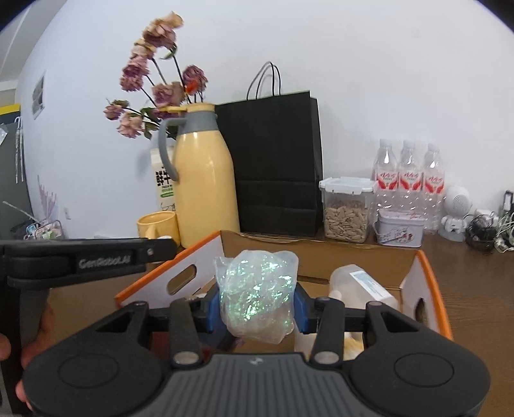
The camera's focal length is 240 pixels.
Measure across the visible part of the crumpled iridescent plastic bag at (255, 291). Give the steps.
Actual size ≈ 5.2 cm
Edges: (252, 339), (258, 249)
Apparent size = √((258 - 252)² + (339 - 249)²) = 90 px
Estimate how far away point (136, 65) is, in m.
0.394
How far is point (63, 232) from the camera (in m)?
1.338
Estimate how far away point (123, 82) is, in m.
0.481
